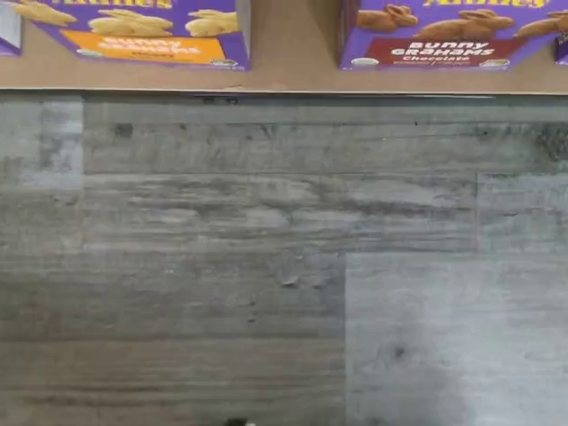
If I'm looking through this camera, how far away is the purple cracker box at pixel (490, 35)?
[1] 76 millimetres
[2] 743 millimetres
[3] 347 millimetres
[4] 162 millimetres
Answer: 3
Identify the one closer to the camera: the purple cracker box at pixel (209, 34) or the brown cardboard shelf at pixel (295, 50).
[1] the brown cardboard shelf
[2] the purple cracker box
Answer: 2
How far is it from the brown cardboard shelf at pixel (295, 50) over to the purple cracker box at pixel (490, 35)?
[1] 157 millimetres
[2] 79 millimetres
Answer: 1
